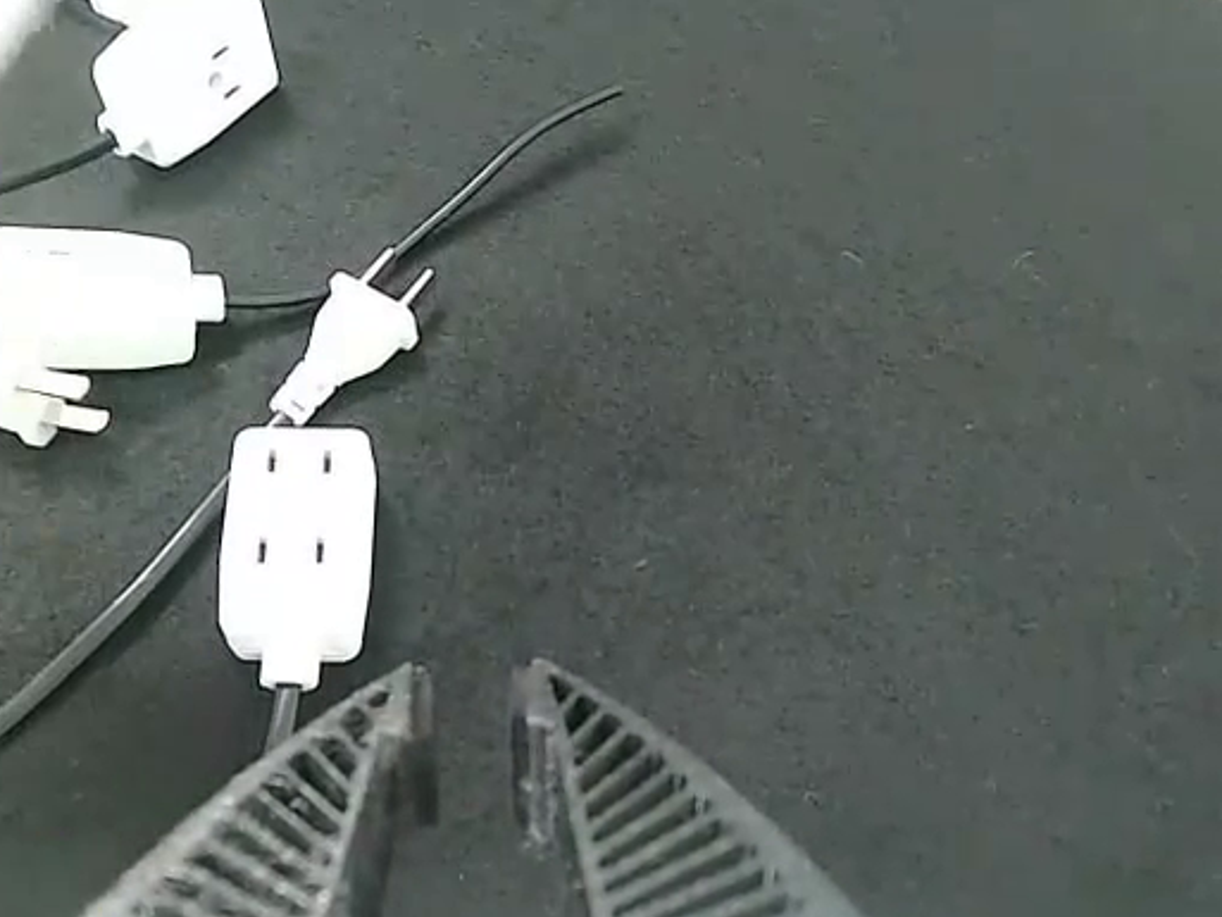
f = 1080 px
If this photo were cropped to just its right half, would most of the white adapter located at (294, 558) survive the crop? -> No
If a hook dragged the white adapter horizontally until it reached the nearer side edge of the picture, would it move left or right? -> Left
